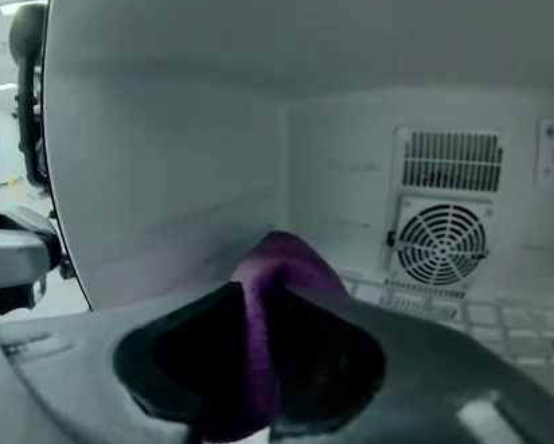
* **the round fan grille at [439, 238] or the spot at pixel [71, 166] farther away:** The round fan grille at [439, 238]
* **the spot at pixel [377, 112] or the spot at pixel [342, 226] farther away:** The spot at pixel [342, 226]
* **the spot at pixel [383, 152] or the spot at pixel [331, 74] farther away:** The spot at pixel [383, 152]
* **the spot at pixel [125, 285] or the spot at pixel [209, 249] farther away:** The spot at pixel [209, 249]
